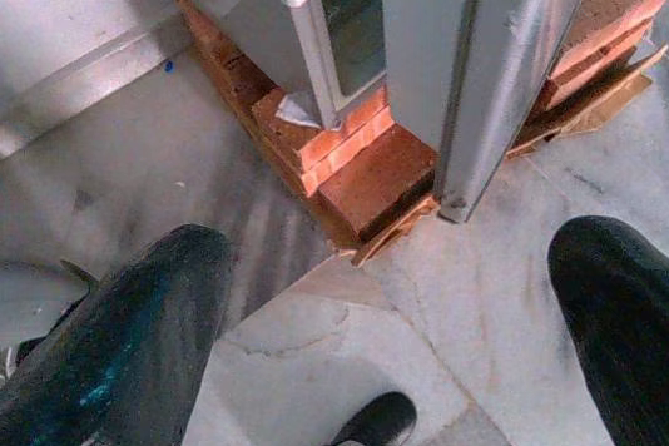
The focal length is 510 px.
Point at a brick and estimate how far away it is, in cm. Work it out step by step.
Location: (390, 176)
Opposite edges: (358, 153), (405, 209)
Size in the image = sqrt((405 - 358)**2 + (209 - 153)**2) = 73 px
Actual size ~ 10.3 cm
Depth = focal length * actual size / size in the image = 510 * 10.3 / 73 = 72.0 cm
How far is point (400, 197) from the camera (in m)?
0.712
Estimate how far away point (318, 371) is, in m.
0.699
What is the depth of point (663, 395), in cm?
6.9
